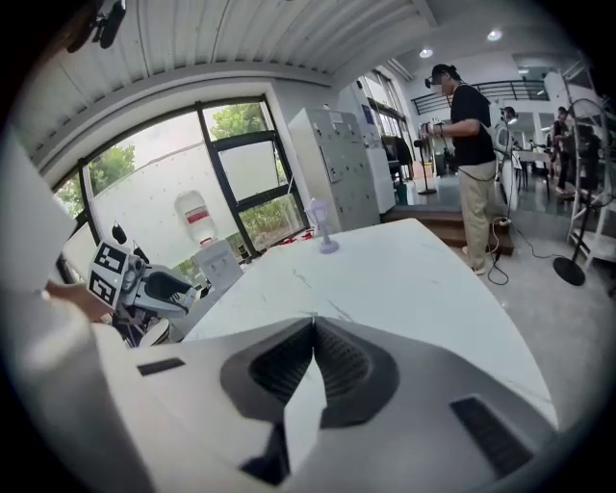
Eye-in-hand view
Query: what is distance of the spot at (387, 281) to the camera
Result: Somewhere near 30 centimeters.
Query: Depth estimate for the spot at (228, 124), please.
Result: 142 centimeters from the camera.
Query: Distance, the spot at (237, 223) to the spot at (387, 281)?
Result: About 180 centimeters apart.
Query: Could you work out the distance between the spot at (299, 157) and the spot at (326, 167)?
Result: The distance is about 45 centimeters.
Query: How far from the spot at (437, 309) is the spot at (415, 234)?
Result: Around 31 centimeters, point to point.
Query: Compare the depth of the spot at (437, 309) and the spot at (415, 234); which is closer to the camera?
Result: The spot at (437, 309), by the look of it.
